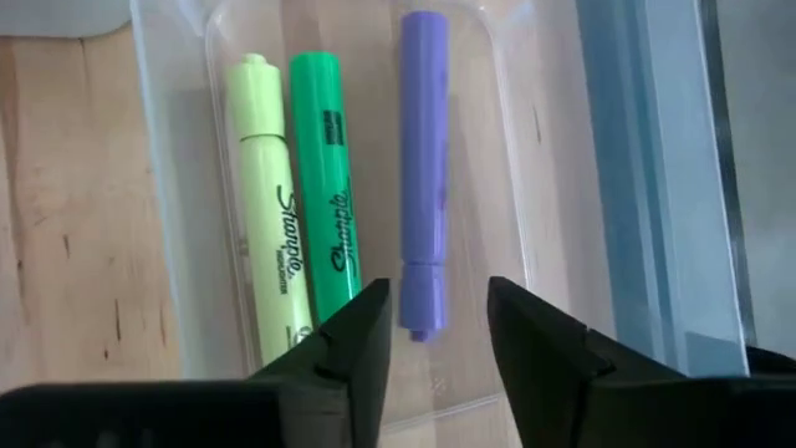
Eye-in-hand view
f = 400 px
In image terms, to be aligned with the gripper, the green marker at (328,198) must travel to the right.
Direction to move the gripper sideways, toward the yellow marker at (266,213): left.
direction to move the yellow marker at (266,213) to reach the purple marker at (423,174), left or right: right
